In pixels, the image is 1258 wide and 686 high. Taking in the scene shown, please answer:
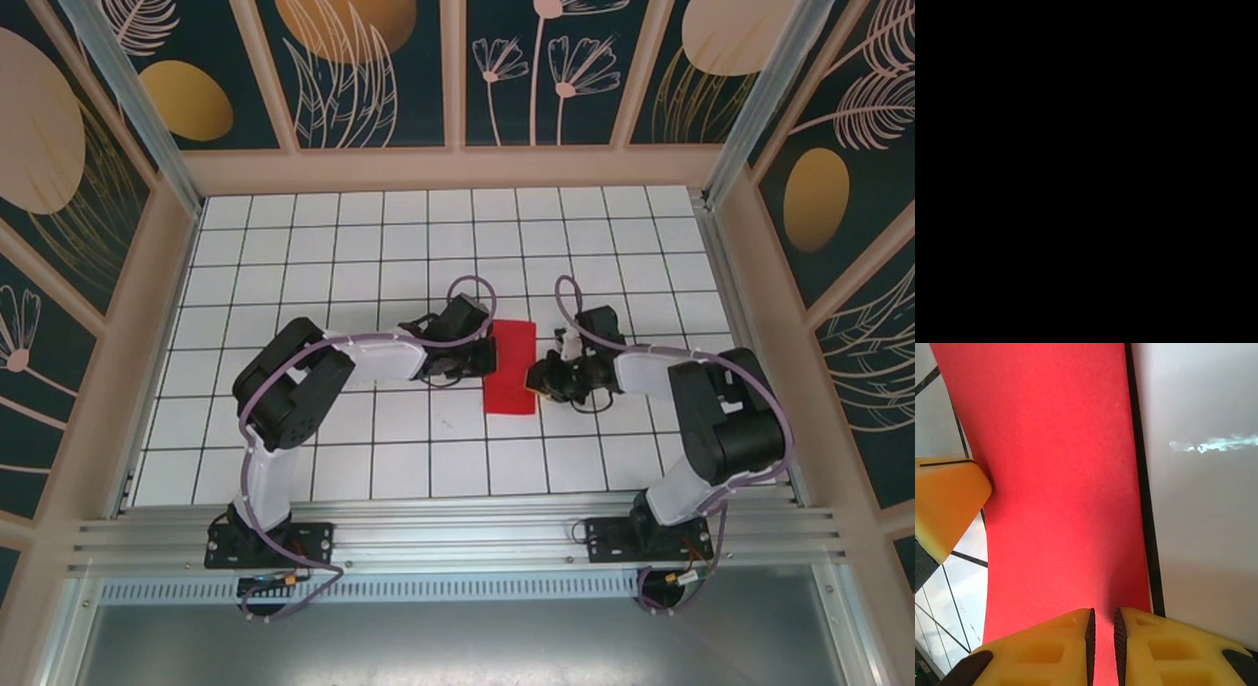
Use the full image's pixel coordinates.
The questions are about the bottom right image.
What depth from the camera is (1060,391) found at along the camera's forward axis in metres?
0.081

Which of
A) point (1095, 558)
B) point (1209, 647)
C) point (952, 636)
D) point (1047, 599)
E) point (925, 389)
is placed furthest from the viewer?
point (952, 636)

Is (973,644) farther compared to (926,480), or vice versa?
(973,644)

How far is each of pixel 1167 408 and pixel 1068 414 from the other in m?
0.031

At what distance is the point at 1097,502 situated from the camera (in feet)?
0.271

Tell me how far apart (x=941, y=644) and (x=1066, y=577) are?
0.307m

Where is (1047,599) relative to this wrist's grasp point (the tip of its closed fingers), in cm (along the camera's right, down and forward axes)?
(-2.3, 0.0, 2.6)

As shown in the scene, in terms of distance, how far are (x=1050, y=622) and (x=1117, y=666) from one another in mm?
30

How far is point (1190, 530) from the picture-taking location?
0.066m

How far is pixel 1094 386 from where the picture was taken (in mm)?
72

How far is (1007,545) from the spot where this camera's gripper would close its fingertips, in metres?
0.061

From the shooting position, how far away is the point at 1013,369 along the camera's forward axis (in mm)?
93

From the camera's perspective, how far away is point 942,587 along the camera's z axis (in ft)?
0.821

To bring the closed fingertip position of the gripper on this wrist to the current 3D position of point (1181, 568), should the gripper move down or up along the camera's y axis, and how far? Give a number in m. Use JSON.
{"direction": "up", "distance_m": 0.022}

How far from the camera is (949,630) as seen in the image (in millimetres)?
282

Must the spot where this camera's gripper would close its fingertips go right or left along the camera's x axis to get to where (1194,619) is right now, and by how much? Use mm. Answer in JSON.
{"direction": "right", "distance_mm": 21}

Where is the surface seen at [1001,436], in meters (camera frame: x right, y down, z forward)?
(-0.032, -0.030, 0.109)

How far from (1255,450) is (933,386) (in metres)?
0.151

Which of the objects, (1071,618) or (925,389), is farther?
(925,389)

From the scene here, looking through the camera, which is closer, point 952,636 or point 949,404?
point 949,404

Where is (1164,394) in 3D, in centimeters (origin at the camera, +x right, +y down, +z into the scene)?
(1.7, -2.6, 6.1)

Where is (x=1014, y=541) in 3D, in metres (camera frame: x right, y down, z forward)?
(-0.031, 0.012, 0.125)

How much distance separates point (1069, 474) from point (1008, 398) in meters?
0.037

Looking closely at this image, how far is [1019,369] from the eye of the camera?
9.1cm

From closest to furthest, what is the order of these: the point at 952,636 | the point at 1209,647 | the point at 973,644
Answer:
the point at 1209,647
the point at 973,644
the point at 952,636

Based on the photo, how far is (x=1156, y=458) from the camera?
0.067 m

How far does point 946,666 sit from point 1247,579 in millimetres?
401
